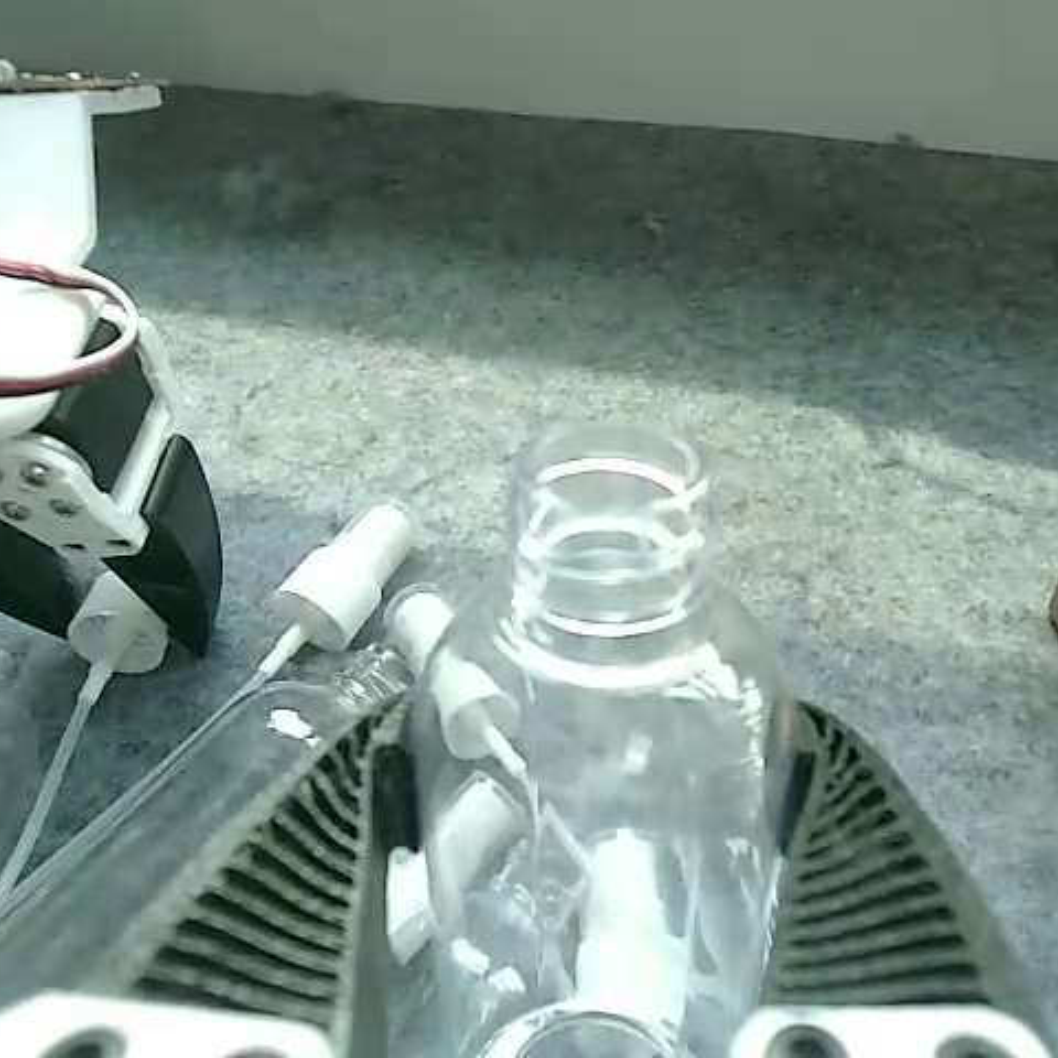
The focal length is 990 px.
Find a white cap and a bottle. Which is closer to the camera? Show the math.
White cap: pixel (331, 594), depth ≈ 24.8 cm
Bottle: pixel (605, 684), depth ≈ 10.3 cm
Depths: 10.3 < 24.8
Closer: bottle
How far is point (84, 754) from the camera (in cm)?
24.6
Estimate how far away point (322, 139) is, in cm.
42.5
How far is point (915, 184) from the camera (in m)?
0.379
